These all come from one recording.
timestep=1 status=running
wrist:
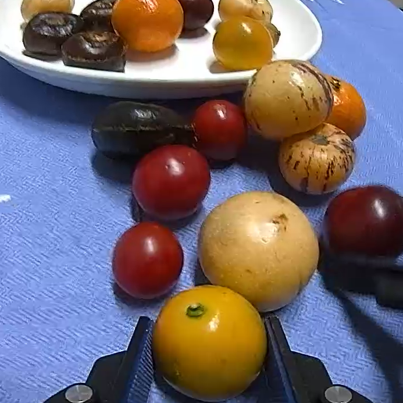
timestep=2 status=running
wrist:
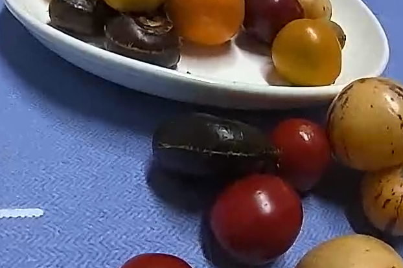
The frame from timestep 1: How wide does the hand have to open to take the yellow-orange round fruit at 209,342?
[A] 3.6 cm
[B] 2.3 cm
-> [A]
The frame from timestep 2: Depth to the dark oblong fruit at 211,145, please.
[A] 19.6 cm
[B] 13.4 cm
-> [B]
